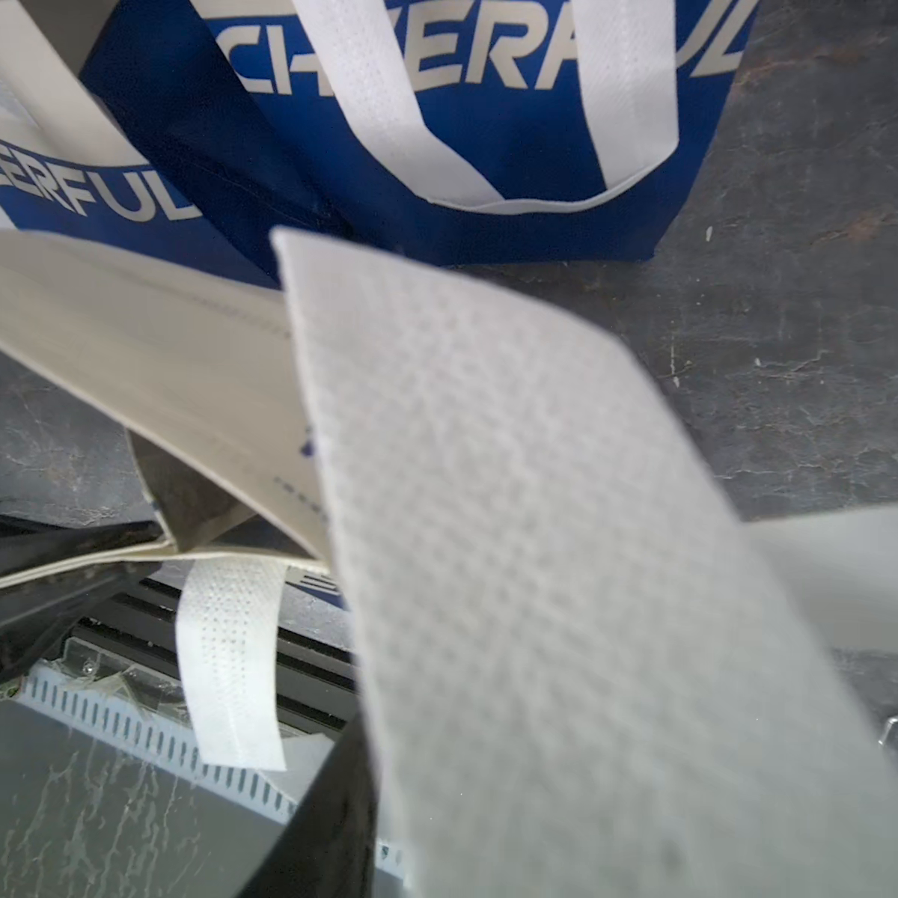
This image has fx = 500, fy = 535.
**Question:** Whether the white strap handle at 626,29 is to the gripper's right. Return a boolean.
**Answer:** true

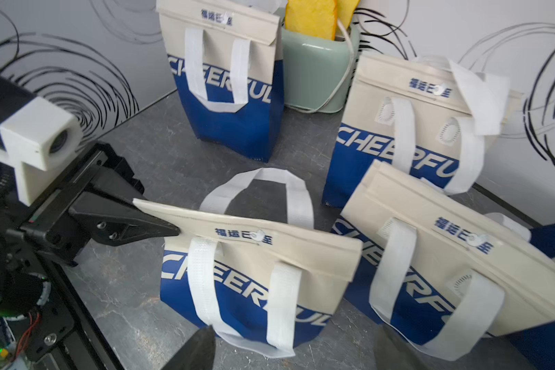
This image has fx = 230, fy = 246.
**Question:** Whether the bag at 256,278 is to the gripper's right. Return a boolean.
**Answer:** false

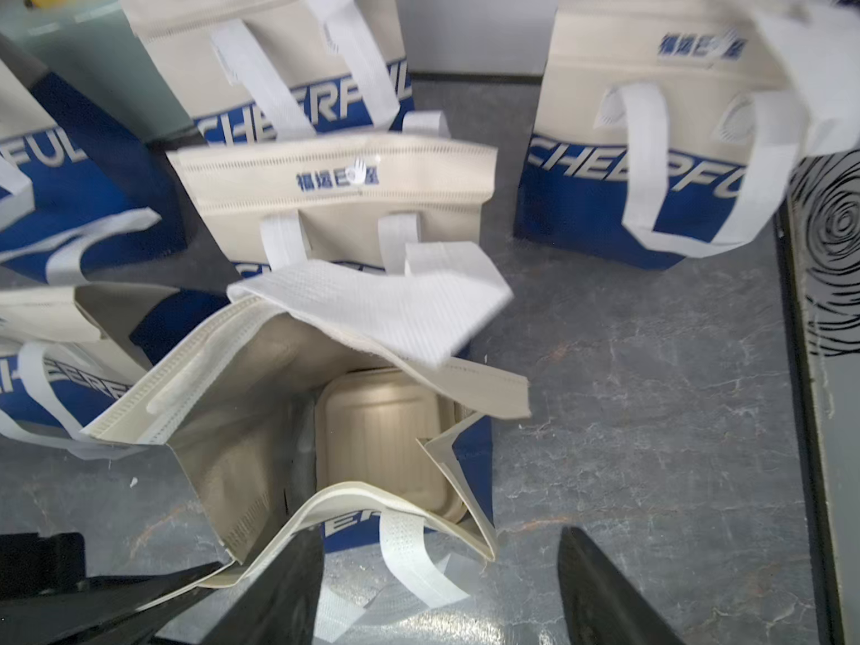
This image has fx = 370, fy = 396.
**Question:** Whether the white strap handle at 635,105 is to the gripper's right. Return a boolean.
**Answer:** true

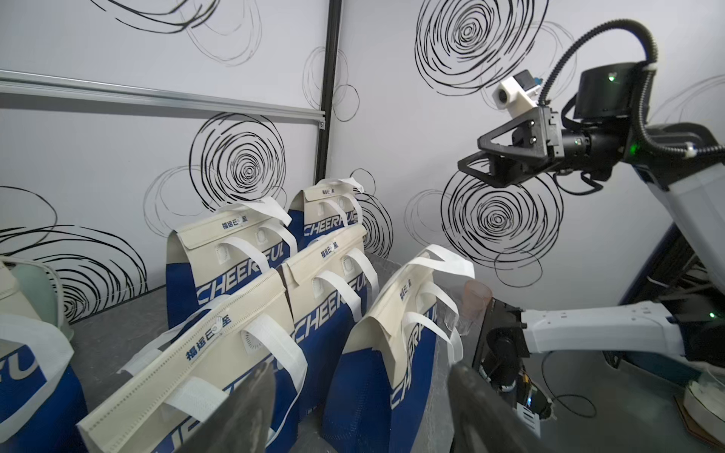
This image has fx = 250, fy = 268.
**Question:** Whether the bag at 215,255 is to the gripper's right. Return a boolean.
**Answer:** false

